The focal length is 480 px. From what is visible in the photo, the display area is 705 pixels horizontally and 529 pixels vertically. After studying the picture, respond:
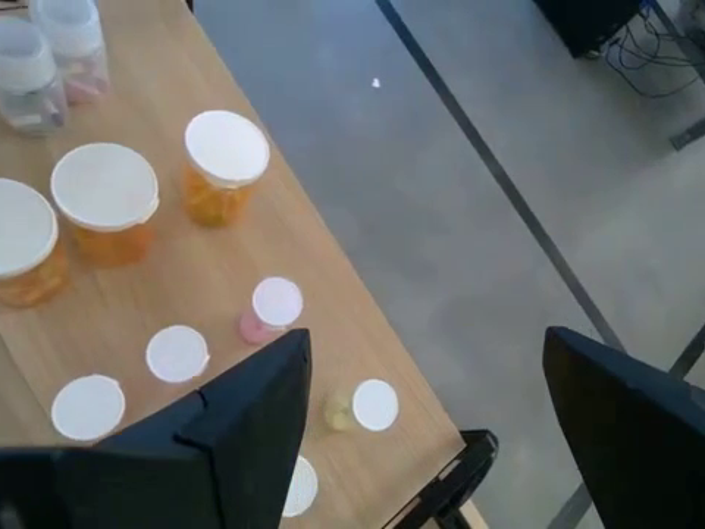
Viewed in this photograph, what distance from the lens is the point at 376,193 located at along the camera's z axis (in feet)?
5.235

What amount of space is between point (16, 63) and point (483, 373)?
147.8cm

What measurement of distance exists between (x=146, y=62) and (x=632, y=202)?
7.560 feet

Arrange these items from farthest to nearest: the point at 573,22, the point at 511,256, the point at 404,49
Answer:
the point at 573,22
the point at 404,49
the point at 511,256

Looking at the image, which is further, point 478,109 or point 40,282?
point 478,109

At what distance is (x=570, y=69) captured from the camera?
227.7cm

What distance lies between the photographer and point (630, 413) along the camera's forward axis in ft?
0.232

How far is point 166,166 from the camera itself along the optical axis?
1.049 ft

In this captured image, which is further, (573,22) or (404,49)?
(573,22)

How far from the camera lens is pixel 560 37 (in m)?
2.347

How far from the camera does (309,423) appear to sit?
29.7 cm

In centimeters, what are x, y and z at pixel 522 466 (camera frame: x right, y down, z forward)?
(54.2, 64.5, 146.9)

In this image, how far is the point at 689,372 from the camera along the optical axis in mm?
1891

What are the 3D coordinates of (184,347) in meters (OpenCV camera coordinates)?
(-0.078, 0.039, 0.229)

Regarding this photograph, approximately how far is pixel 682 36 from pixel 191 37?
2.894m

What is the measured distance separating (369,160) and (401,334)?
59.9 centimetres

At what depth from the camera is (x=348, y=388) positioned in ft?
1.026

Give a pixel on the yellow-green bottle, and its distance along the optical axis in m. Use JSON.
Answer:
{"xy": [366, 407], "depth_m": 0.250}
